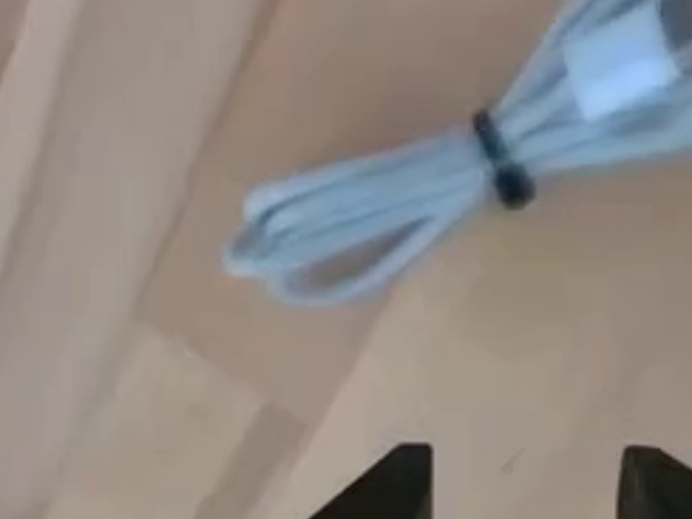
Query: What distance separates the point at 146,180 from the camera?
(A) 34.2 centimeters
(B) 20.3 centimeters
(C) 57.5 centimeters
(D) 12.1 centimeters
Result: (B)
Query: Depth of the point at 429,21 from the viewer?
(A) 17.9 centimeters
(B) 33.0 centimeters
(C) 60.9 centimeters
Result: (A)
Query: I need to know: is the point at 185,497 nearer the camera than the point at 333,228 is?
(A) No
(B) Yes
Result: (A)
